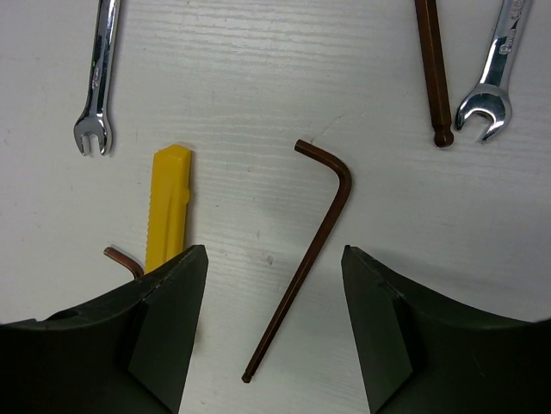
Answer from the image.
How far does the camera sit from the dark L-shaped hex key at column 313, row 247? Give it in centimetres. Approximately 17.3 cm.
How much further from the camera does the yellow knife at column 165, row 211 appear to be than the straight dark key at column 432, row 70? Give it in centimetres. Approximately 4.7 cm.
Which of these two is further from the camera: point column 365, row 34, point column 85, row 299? Point column 85, row 299.
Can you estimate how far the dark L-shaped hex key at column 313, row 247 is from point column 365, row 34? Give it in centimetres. Approximately 10.2 cm.
